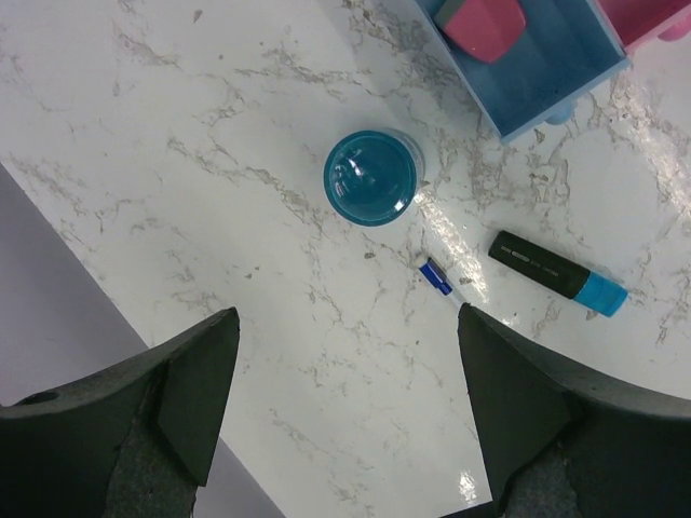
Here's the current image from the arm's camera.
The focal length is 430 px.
fingertip advance needed to reach the pink eraser at (483, 27):
8.5 inches
left or right from the jaws to the pink eraser at (483, 27):
Right
the light blue bin at (567, 51) lateral side vs the fingertips:
Right
the blue-ended highlighter at (541, 264) forward offset from the jaw tips along the approach axis:
4.9 inches
